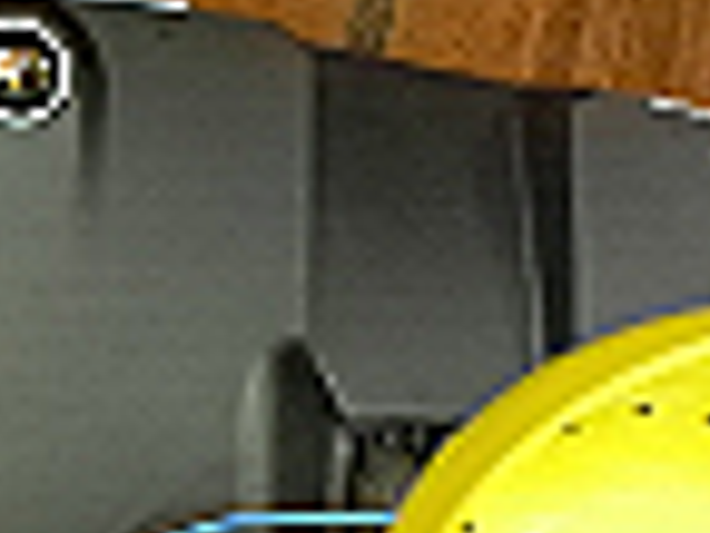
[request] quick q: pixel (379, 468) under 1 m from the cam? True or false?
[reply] True.
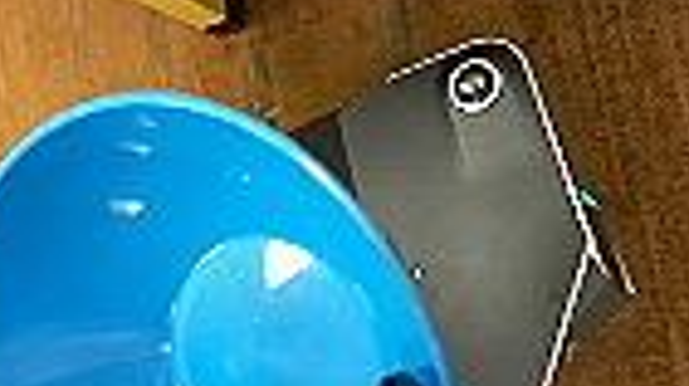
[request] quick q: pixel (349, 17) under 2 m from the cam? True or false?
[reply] True.
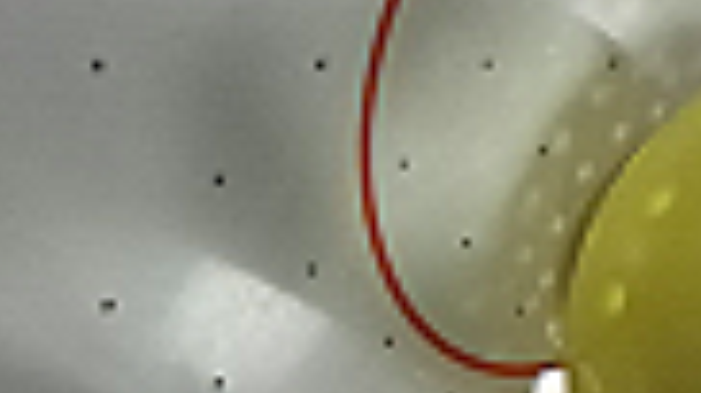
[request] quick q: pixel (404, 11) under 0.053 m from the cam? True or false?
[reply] False.
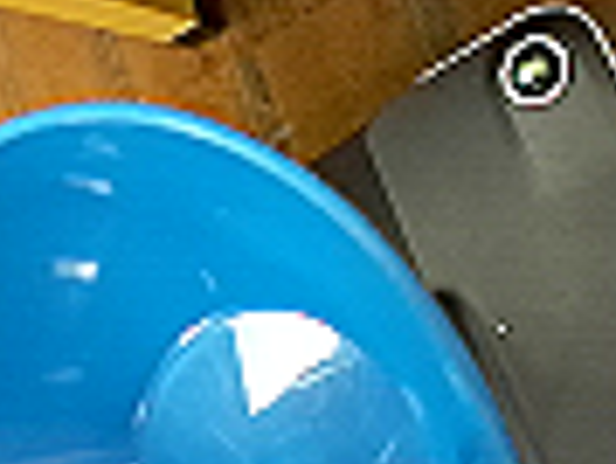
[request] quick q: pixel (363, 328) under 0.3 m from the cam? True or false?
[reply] True.
